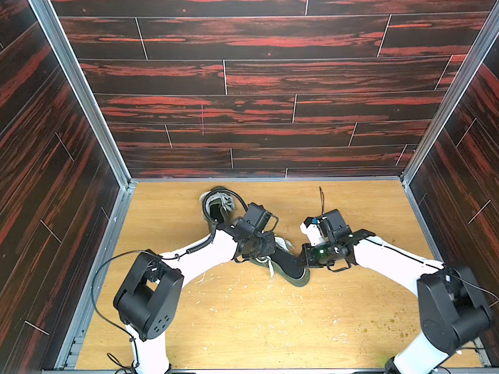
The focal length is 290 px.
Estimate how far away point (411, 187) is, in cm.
125.3
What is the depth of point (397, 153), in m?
1.16
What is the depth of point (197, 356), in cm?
80.8
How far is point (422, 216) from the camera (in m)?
1.17
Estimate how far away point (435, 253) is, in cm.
106.1
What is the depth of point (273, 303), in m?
0.90
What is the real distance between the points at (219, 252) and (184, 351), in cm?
36.3
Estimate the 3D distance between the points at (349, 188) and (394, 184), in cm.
18.8
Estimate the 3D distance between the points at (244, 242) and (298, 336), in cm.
36.7
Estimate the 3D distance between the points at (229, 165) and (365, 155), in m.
0.54
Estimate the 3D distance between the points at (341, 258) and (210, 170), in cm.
70.3
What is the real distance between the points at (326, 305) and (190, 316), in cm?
41.2
